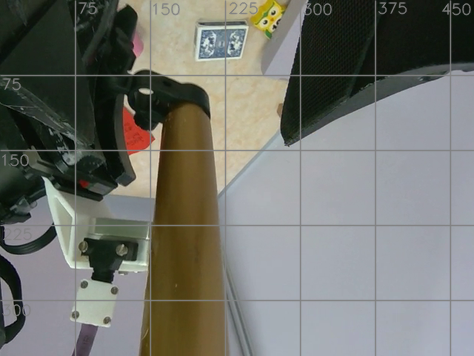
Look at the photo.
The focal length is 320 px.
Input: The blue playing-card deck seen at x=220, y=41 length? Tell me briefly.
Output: Estimated 0.092 m.
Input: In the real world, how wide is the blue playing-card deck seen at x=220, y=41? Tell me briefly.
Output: Something like 0.064 m.
